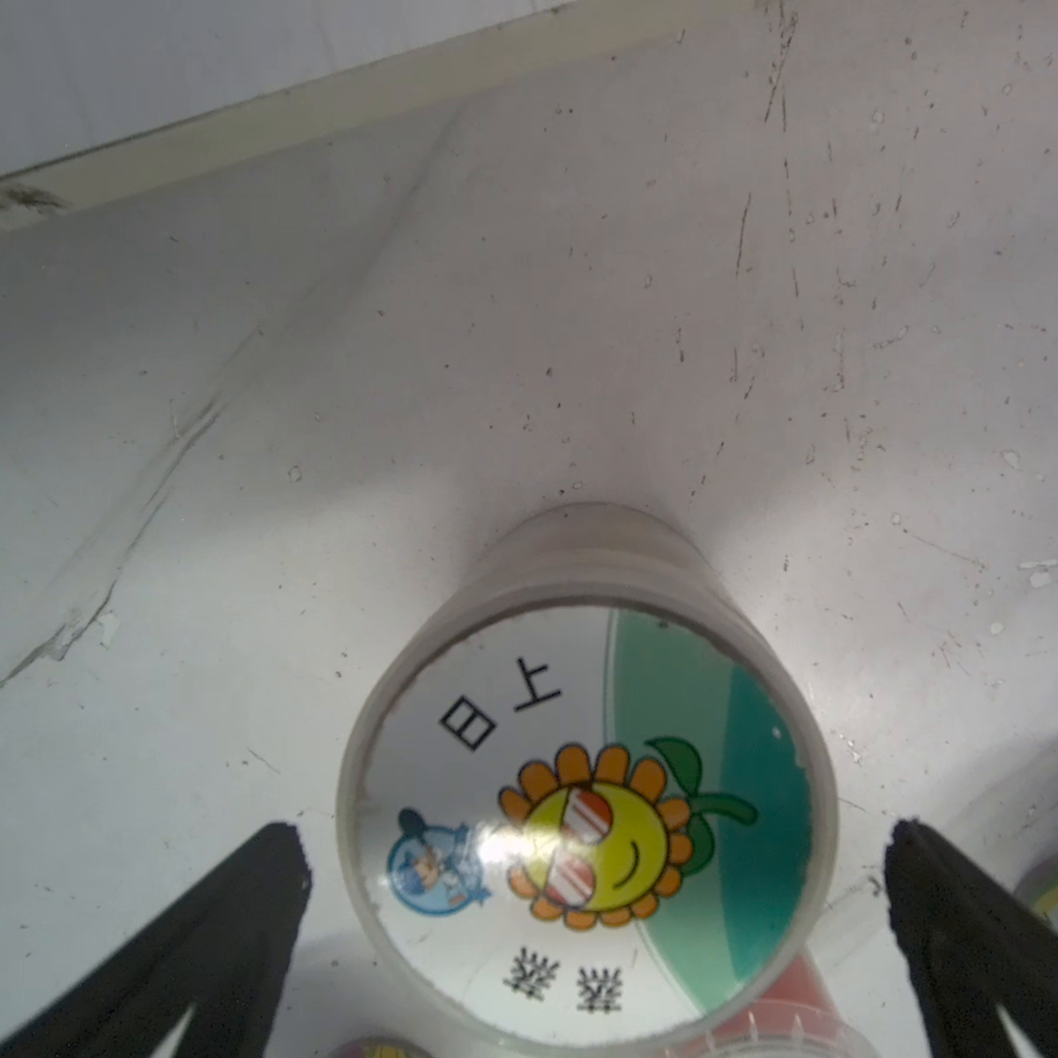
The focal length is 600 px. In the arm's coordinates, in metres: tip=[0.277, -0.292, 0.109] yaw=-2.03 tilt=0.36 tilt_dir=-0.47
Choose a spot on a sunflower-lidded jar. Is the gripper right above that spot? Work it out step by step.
Sunflower-lidded jar: pixel (590, 821)
Going straight down, the gripper lands at: (603, 845)
Gap right in the picture ≈ -0.002 m
Gap up in the picture ≈ 0.004 m
Picture right, in the arm's axes = (cos(yaw), sin(yaw)) = (cos(-2.03), sin(-2.03)) = (-0.443, -0.896)
Picture up, in the arm's axes = (-sin(yaw), cos(yaw)) = (0.896, -0.443)
Move = gap right × picture right + gap up × picture up = -0.002 × (-0.443, -0.896) + 0.004 × (0.896, -0.443) = (0.004, 0.000) m
New position = tip + move = (0.277, -0.292) + (0.004, 0.000) = (0.281, -0.292) m
Length of the move = √(0.004² + 0.000²) = 0.004 m
Lined up (within 0.02 m)? 0.004 < 0.02, so yes
